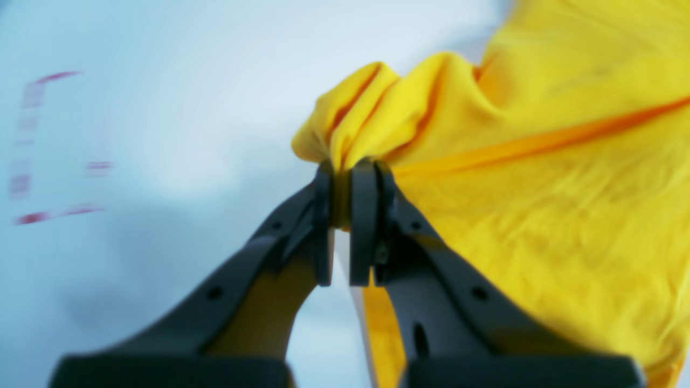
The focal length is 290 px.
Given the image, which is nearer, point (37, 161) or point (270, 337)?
point (270, 337)

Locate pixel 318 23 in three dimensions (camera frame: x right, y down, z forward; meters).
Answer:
(-0.031, -0.172, 0.289)

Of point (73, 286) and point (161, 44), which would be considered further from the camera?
point (161, 44)

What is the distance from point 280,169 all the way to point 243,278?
175mm

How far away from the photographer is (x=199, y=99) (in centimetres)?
26.5

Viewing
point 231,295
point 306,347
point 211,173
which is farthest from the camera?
point 211,173

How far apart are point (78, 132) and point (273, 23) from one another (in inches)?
8.20

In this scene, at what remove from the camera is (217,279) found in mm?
66

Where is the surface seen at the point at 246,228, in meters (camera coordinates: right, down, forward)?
(-0.077, 0.023, 0.216)

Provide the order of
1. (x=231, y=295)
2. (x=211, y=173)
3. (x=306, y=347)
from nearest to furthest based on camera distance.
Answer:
(x=231, y=295) < (x=306, y=347) < (x=211, y=173)

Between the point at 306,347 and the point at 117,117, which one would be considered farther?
the point at 117,117

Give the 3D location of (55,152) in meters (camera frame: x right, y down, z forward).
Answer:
(-0.262, -0.040, 0.255)

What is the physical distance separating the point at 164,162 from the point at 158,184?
20 mm

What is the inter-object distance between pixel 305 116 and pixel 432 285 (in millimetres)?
209

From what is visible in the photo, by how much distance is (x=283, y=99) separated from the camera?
259mm

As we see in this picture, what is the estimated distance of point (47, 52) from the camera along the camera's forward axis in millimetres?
301

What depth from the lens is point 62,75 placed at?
0.29 metres

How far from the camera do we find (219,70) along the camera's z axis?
10.88 inches

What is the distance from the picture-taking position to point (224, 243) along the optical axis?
0.21 meters

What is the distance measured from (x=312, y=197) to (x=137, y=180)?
0.709ft

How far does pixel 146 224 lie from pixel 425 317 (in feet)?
0.76

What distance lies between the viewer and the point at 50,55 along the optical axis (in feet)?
0.98

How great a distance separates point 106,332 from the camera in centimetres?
19.8
